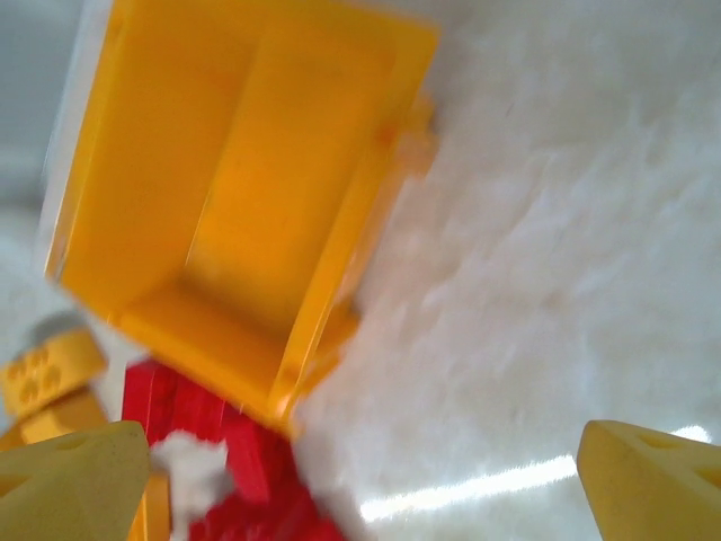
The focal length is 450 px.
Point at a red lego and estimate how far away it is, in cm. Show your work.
Location: (261, 464)
Endpoints: (240, 416), (274, 492)
Size in pixels = sqrt((274 - 240)^2 + (492 - 416)^2) = 83 px
Real size ≈ 4.4 cm
Depth = focal length * real size / size in pixels = 450 * 4.4 / 83 = 23.9 cm
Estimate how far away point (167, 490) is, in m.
0.280
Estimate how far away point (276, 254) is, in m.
0.239
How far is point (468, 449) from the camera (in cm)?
22.2
